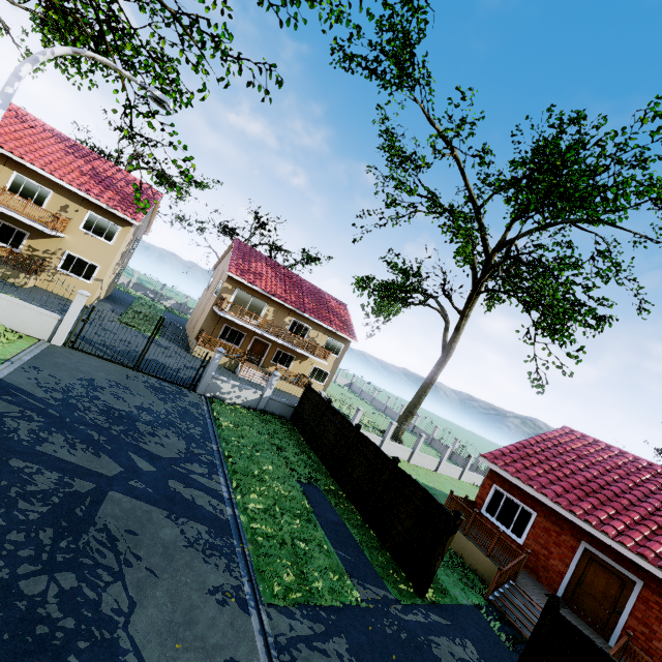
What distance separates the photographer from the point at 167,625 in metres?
5.49

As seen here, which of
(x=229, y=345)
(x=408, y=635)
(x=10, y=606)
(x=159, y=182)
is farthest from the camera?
(x=159, y=182)

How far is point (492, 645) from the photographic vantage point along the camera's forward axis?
8789 mm

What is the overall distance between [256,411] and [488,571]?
41.4 feet

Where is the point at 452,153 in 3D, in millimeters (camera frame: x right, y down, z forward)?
(9512, -13884, 25906)

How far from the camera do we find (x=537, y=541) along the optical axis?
13.0 meters

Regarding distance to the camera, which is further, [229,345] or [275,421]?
[229,345]

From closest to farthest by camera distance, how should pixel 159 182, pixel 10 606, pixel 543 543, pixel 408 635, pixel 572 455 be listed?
pixel 10 606
pixel 408 635
pixel 543 543
pixel 572 455
pixel 159 182

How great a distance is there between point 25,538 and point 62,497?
4.03 feet

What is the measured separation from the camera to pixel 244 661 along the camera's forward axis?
5.56m

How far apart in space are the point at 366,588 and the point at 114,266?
85.4ft

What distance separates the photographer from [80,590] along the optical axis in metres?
5.34

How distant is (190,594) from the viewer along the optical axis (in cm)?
623

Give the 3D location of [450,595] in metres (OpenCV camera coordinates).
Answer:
(3.66, 8.09, 10.13)

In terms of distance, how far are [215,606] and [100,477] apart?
4120mm

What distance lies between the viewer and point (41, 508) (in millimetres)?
6398

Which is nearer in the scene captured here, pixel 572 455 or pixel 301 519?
pixel 301 519

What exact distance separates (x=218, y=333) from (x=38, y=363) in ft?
49.7

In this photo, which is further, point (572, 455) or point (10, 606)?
point (572, 455)

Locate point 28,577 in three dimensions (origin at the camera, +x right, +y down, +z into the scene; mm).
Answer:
(-4706, 3837, 5148)

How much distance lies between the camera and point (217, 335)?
2684 cm

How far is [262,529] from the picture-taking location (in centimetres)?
887

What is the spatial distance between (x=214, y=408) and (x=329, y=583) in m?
9.89
